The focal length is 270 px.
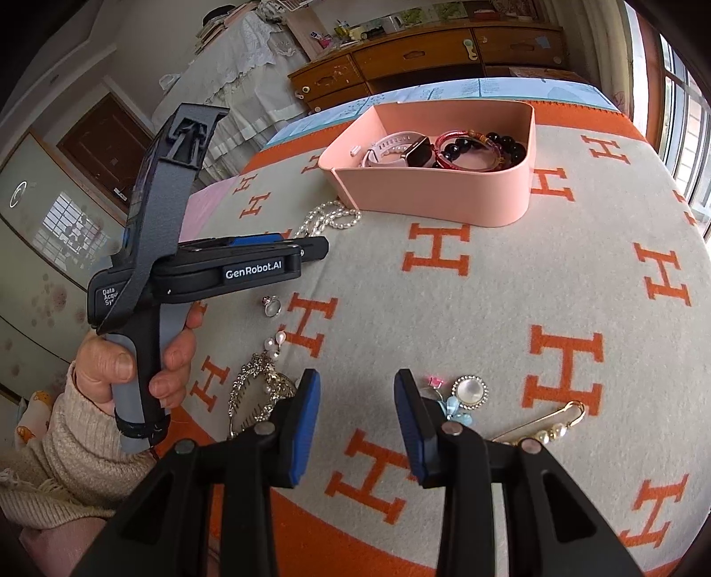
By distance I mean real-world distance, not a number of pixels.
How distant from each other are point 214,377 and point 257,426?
0.552 ft

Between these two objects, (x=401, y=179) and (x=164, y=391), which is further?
(x=401, y=179)

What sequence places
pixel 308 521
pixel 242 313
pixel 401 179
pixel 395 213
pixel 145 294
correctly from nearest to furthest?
1. pixel 145 294
2. pixel 308 521
3. pixel 401 179
4. pixel 395 213
5. pixel 242 313

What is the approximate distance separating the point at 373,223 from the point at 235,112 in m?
1.440

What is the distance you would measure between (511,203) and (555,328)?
83 mm

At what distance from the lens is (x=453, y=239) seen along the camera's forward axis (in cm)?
17.5

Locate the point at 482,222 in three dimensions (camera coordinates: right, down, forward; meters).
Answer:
(0.086, -0.057, 0.166)

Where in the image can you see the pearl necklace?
(329,218)

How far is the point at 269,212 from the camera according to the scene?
0.310 metres

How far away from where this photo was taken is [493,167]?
0.582 feet

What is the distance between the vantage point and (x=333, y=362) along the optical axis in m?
0.171

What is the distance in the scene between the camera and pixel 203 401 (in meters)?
0.208

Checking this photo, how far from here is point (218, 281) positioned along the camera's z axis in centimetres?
12.1

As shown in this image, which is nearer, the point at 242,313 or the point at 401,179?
the point at 401,179

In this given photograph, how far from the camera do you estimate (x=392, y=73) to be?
0.789 meters

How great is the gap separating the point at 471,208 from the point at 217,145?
1723 mm

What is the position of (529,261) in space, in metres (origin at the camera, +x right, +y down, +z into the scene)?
(0.108, -0.027, 0.143)

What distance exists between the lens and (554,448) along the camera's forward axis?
0.091m
